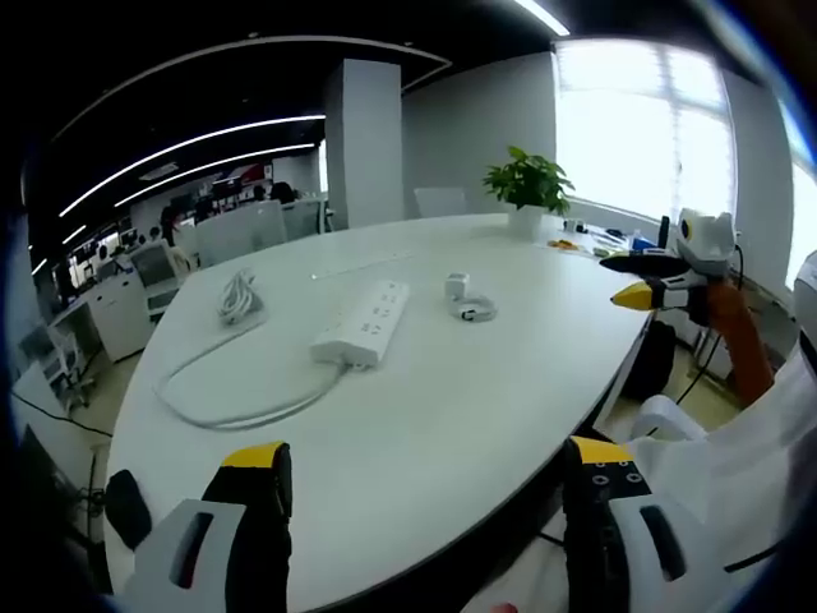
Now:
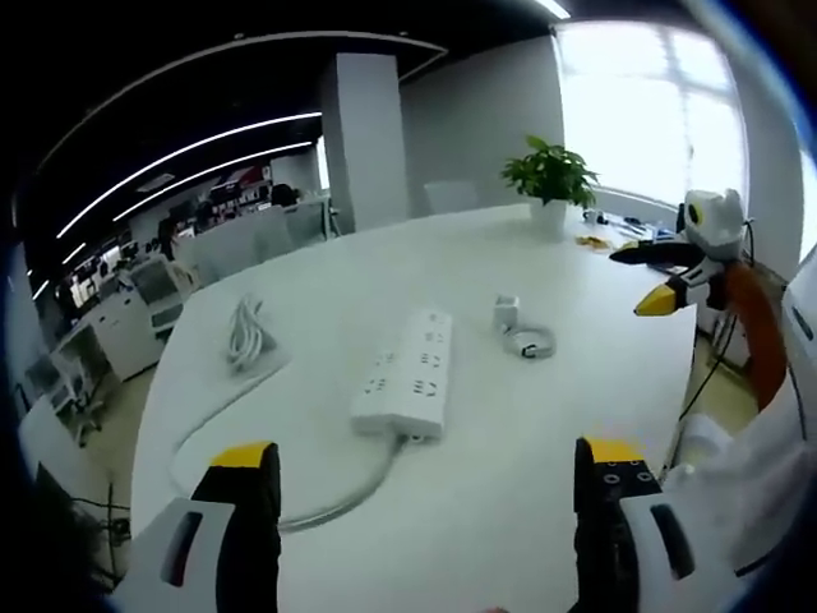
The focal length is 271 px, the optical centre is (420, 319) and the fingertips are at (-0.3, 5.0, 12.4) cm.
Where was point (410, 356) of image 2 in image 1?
[365, 309]
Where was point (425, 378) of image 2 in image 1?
[373, 322]
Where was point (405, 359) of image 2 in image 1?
[360, 310]
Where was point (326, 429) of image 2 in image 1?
[291, 360]
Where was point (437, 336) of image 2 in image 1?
[391, 297]
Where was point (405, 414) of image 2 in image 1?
[350, 342]
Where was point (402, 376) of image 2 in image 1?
[356, 320]
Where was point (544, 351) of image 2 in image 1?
[482, 316]
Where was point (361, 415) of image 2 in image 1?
[317, 344]
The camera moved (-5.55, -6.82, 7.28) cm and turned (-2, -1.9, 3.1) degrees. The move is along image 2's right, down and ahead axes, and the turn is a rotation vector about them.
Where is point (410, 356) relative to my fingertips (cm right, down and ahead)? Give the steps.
In image 1: (365, 309)
Lens distortion: small
Corrected for the turn = (365, 309) rotated by (2, 1.9, -3.1) degrees = (373, 302)
Parallax in y = 302 - 356 = -54 px
Pixels from centre = 302 - 319 = -17 px
Depth = (focal length * move down - pixels from centre * move ahead) / parallax = (271 * (-6.82) - (-17) * 7.28) / (-54) = (-1848.22 - (-123.76)) / (-54) = -1724.46 / (-54) = 31.9 cm
Right of the camera = (x - centre x) * depth / focal length = (410 - 420) * 31.9 / 271 = -1.2 cm
Down from the camera = (y - centre y) * depth / focal length = (356 - 319) * 31.9 / 271 = 4.4 cm
Offset = (right, down, depth) - fingertips = (-1.2, 4.4, 31.9) - (-0.3, 5.0, 12.4) = (-0.9, -0.6, 19.5) cm
Would closing now pinch that exact spot? no
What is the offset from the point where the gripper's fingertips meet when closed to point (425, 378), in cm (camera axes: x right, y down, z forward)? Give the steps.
In image 1: (373, 322)
Lens distortion: small
Corrected for the turn = (373, 322) rotated by (2, 1.9, -3.1) degrees = (382, 315)
Parallax in y = 315 - 378 = -63 px
Pixels from centre = 315 - 319 = -4 px
Depth = (focal length * move down - pixels from centre * move ahead) / parallax = (271 * (-6.82) - (-4) * 7.28) / (-63) = (-1848.22 - (-29.12)) / (-63) = -1819.1 / (-63) = 28.9 cm
Right of the camera = (x - centre x) * depth / focal length = (425 - 420) * 28.9 / 271 = 0.5 cm
Down from the camera = (y - centre y) * depth / focal length = (378 - 319) * 28.9 / 271 = 6.3 cm
Offset = (right, down, depth) - fingertips = (0.5, 6.3, 28.9) - (-0.3, 5.0, 12.4) = (0.8, 1.3, 16.5) cm
Would closing now pinch that exact spot? no
